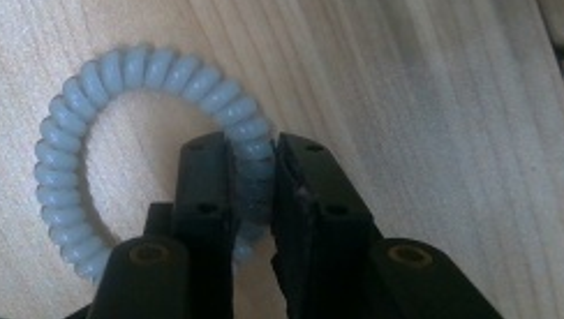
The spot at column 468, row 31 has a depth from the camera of 4.5 in.
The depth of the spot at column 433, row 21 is 4.4 in.
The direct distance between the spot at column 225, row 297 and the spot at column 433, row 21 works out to 2.9 in.
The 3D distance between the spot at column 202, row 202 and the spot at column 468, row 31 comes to 2.8 in.
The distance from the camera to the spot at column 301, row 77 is 4.3 in.
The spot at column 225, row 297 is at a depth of 3.0 in.
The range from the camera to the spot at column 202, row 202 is 3.0 in.
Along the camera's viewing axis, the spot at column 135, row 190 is 4.2 in out.
